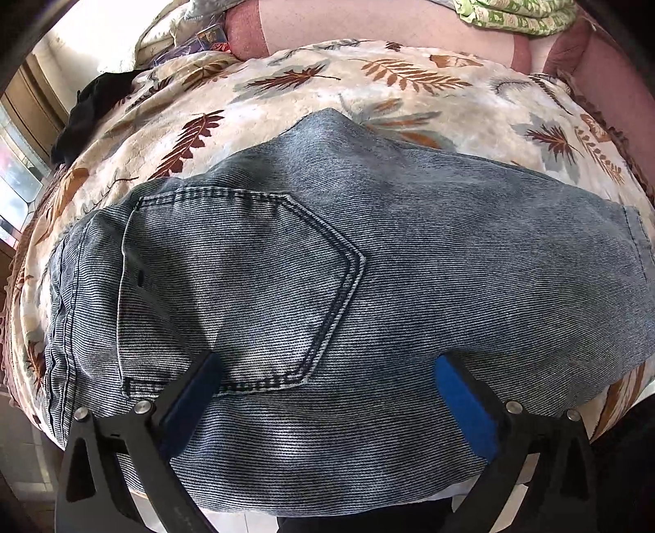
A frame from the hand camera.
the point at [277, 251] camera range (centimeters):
11.3
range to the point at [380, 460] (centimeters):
8.2
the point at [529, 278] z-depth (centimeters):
11.1
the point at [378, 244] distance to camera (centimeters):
11.6
